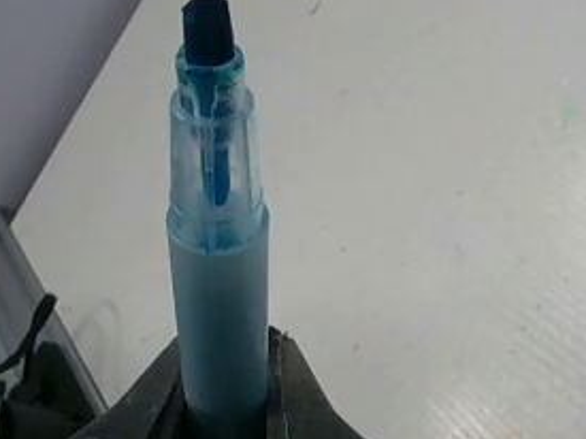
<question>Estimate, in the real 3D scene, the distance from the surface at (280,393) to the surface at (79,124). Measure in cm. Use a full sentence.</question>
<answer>Measured point to point, the surface at (280,393) and the surface at (79,124) are 67.6 cm apart.</answer>
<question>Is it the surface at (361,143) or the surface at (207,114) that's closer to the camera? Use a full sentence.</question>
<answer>In this photo, of the surface at (361,143) and the surface at (207,114), the one closer to the camera is the surface at (207,114).</answer>
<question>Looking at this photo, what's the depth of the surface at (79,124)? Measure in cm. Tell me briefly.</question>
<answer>The surface at (79,124) sits 75.2 cm from the camera.</answer>
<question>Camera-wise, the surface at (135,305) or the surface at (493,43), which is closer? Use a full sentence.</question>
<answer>Of the surface at (135,305) and the surface at (493,43), the camera is closer to the surface at (493,43).</answer>
